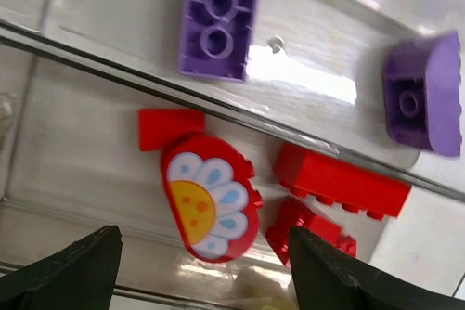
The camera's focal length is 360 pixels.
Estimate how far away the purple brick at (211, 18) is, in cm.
15.9
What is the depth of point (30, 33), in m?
0.164
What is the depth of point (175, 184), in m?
0.164
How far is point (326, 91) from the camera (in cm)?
20.1
